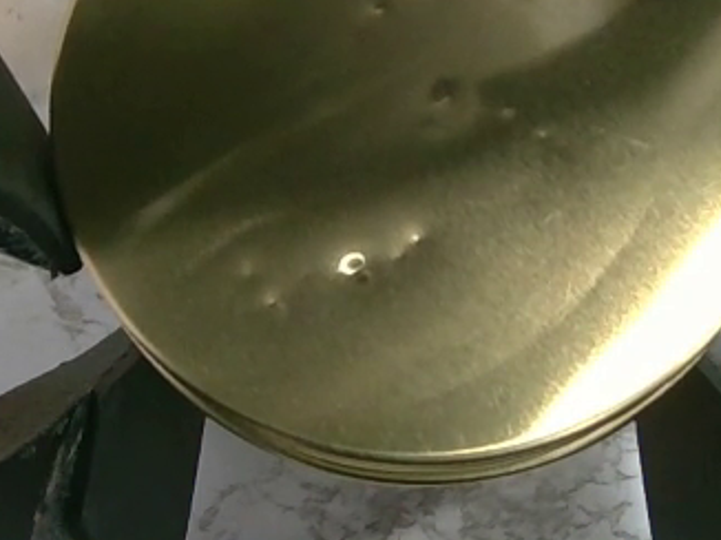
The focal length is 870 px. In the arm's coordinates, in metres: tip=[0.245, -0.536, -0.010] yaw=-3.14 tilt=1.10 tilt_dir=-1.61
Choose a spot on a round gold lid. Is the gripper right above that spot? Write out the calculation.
Round gold lid: pixel (425, 89)
Where the gripper would land: (421, 313)
Gap right in the picture ≈ -0.003 m
Gap up in the picture ≈ 0.018 m
Picture right, in the arm's axes = (cos(yaw), sin(yaw)) = (cos(-3.14), sin(-3.14)) = (-1.000, -0.002)
Picture up, in the arm's axes = (-sin(yaw), cos(yaw)) = (0.002, -1.000)
Move = gap right × picture right + gap up × picture up = -0.003 × (-1.000, -0.002) + 0.018 × (0.002, -1.000) = (0.003, -0.018) m
Target = tip + move = (0.245, -0.536) + (0.003, -0.018) = (0.248, -0.554) m
Length of the move = √(0.003² + (-0.018)²) = 0.018 m
Lined up (within 0.02 m)? 0.018 < 0.02, so yes
